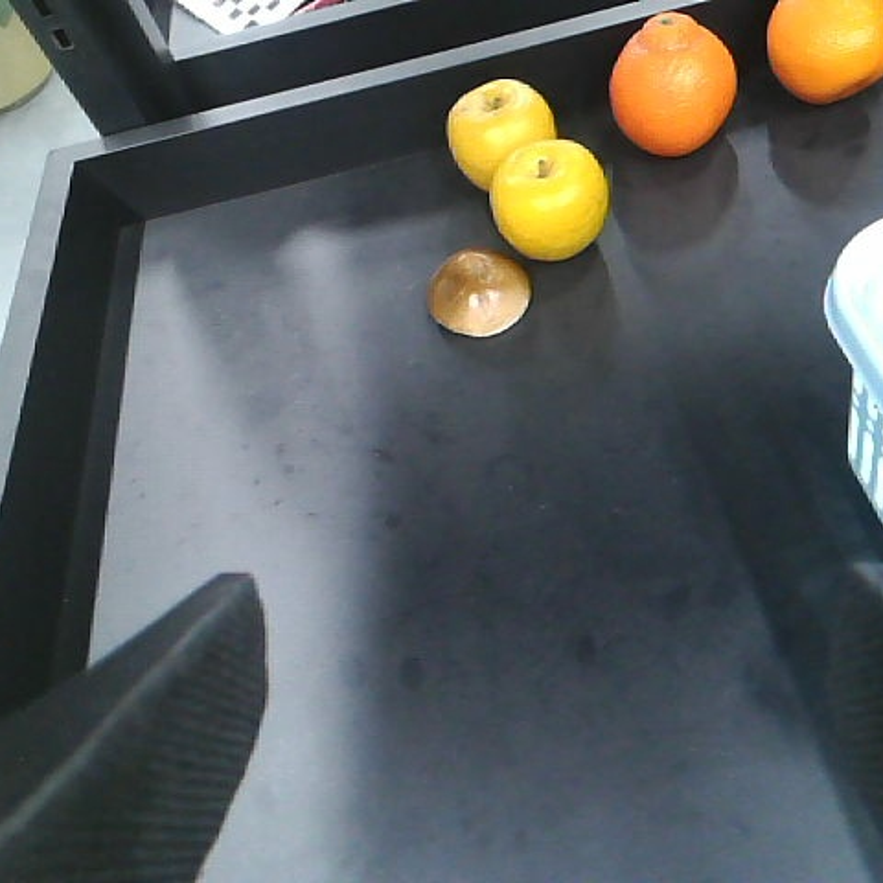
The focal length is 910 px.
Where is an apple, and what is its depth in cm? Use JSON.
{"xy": [497, 118], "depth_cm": 65.0}
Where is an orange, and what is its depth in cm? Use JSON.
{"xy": [674, 74], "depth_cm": 63.8}
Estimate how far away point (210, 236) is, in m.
0.72
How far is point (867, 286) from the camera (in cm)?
41.8
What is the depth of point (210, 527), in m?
0.56
